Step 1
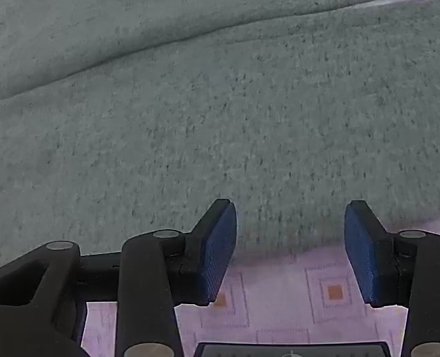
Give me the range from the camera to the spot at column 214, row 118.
about 26.2 centimetres
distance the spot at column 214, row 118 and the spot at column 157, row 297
about 19.0 centimetres
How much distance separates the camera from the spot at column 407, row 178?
about 21.1 centimetres
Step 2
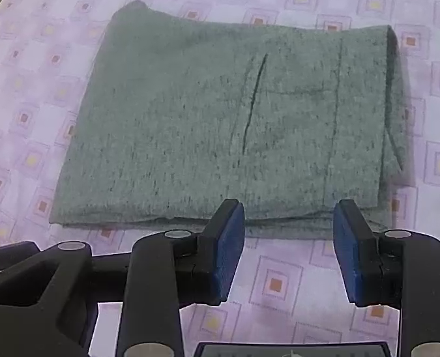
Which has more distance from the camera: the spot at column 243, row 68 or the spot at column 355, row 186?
the spot at column 243, row 68
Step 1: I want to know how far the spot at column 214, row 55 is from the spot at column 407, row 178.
about 12.9 centimetres
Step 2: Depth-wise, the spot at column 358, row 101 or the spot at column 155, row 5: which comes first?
the spot at column 358, row 101
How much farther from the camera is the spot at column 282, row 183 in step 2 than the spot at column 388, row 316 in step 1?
18.0 centimetres
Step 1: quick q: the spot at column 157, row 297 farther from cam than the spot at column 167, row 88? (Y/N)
N
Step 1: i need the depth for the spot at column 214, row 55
about 27.5 centimetres
